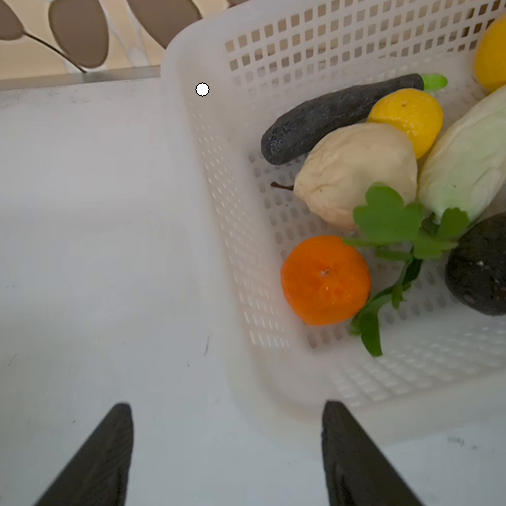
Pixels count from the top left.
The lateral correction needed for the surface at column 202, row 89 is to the left.
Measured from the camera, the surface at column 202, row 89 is 27 cm away.
